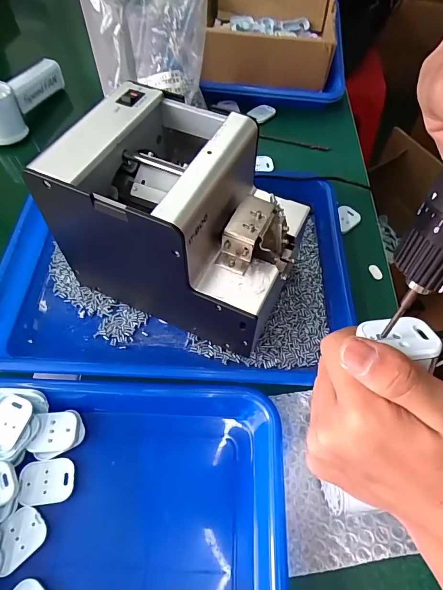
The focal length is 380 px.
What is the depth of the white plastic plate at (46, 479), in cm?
28.2
